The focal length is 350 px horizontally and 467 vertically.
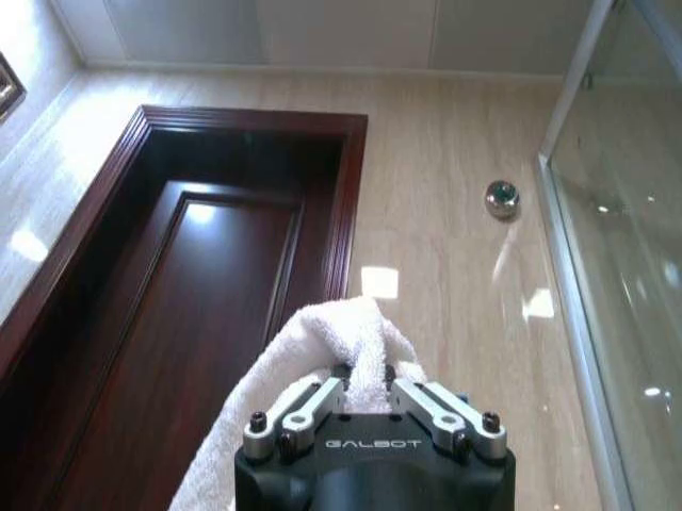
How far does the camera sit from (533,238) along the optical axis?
926 mm

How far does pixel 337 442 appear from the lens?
13.9 cm

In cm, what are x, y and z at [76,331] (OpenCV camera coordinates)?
(-76.1, 14.9, 97.7)

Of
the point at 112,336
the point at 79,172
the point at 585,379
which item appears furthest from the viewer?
the point at 79,172

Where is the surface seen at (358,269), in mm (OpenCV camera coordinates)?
(37, 16, 914)

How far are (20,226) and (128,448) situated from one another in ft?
2.219

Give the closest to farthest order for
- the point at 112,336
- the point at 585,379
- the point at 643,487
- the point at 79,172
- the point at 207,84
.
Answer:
the point at 643,487, the point at 585,379, the point at 112,336, the point at 79,172, the point at 207,84

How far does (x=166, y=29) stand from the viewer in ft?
4.363

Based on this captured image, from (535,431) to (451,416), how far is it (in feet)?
2.274

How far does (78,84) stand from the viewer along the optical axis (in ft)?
4.620

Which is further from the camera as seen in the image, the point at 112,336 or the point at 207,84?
the point at 207,84

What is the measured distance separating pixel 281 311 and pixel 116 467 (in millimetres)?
478

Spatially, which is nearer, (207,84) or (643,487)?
(643,487)

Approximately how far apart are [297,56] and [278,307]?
754 mm

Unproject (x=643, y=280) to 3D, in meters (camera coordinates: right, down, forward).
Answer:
(0.560, 0.026, 0.646)

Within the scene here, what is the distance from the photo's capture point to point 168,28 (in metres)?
1.325

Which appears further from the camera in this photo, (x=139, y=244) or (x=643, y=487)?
(x=139, y=244)

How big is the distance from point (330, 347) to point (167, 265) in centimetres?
101.6

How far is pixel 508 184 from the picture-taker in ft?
3.198

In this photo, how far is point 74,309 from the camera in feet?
3.174

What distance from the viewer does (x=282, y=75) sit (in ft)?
4.393

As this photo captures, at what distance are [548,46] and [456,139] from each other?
40.4 centimetres

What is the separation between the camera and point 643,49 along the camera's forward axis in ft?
2.239
